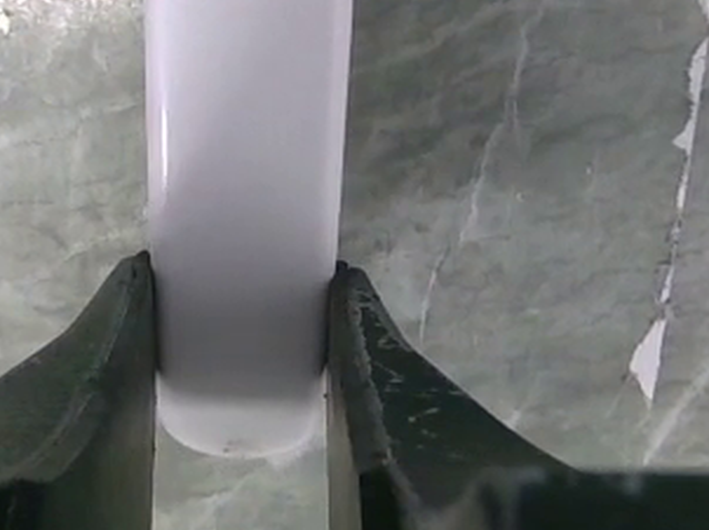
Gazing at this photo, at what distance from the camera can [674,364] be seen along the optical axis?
0.696ft

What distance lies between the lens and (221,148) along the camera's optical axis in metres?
0.124

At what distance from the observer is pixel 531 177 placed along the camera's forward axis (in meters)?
0.181

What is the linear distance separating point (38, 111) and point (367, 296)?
7.8 cm

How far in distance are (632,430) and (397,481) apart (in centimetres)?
17.1

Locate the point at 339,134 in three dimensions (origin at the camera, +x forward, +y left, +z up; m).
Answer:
(0.126, 0.002, 0.018)

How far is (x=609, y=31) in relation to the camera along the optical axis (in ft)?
0.541

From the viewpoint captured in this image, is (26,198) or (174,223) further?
(26,198)

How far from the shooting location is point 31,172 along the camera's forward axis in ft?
0.565

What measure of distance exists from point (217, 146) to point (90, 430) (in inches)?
2.05

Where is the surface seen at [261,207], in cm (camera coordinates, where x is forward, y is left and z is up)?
(12.8, 1.3, 0.8)

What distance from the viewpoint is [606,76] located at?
0.170 meters

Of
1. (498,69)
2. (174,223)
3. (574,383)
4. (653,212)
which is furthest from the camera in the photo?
(574,383)

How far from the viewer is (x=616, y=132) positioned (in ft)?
0.581

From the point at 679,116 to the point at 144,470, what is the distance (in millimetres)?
122

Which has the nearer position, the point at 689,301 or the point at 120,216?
the point at 120,216

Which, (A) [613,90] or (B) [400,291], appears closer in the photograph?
(A) [613,90]

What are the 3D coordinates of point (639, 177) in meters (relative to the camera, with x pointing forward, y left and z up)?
(0.183, -0.056, 0.018)

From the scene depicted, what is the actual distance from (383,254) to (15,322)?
7.9 cm

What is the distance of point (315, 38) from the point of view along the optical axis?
4.62 inches

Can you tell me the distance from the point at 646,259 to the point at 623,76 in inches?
1.69

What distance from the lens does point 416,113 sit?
171 millimetres

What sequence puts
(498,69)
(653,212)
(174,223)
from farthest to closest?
(653,212) > (498,69) > (174,223)
